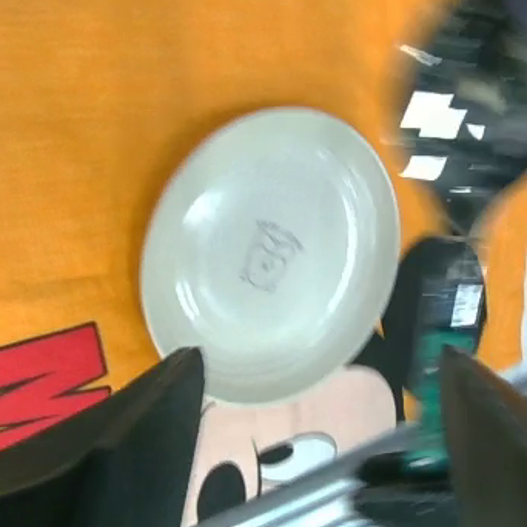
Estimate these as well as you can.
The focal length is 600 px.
To be in line with the orange cartoon-face fabric cloth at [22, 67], the fingertips should slide 15 cm to the left.
Seen from the wrist camera, the plate at [271, 244] is offset from the fingertips by 3 cm to the left.
In the gripper's forward direction, the gap from the tips to the orange cartoon-face fabric cloth measures 19 cm.
The fingertips would draw even with the plate at [271, 244] after a forward move of 20 cm.
